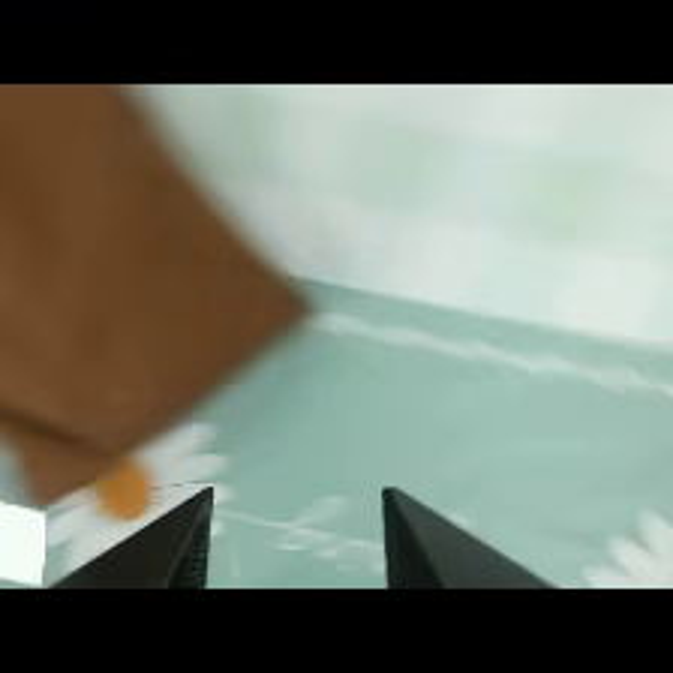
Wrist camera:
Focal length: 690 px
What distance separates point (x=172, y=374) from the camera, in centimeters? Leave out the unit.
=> 38.1
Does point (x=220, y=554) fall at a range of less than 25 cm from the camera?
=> No.
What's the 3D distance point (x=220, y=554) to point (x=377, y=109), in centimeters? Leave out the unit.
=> 25.9
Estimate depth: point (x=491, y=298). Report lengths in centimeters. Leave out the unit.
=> 33.7
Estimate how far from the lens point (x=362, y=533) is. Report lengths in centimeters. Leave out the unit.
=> 38.5
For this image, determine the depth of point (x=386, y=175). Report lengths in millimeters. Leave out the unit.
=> 330
